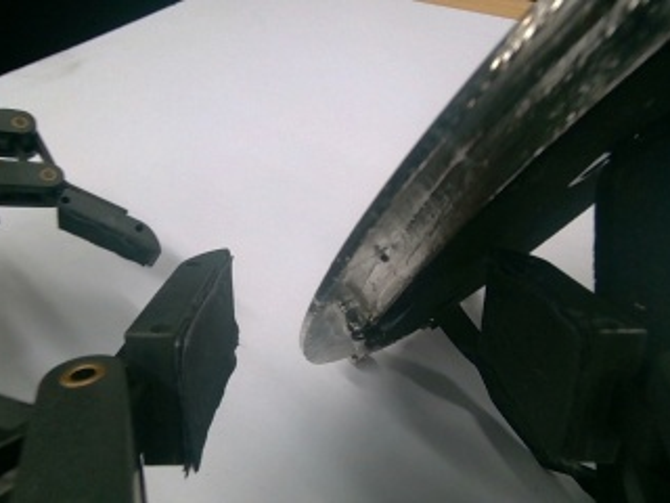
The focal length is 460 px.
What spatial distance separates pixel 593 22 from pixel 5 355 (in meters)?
0.23

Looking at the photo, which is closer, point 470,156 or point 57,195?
point 470,156

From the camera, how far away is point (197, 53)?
38.2 cm

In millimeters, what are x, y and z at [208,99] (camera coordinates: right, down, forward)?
(-93, -111, 330)

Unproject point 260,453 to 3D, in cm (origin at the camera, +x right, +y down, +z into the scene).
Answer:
(-2.6, 7.2, 16.0)

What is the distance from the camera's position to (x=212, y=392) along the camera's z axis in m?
0.08

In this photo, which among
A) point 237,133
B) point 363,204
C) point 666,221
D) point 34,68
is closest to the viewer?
point 666,221

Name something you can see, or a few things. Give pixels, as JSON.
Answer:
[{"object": "mirror", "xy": [463, 179]}]

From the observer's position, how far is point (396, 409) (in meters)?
0.17

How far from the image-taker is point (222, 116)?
31.2cm

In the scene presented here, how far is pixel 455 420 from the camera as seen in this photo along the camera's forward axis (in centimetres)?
16.5

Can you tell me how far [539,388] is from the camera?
7.5 centimetres

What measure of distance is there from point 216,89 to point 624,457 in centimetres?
33.8

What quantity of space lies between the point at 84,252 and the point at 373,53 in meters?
0.26

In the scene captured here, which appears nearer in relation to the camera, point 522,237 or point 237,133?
point 522,237

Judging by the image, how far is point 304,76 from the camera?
0.34 meters

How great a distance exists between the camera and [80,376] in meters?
0.06

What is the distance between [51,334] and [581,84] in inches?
8.62
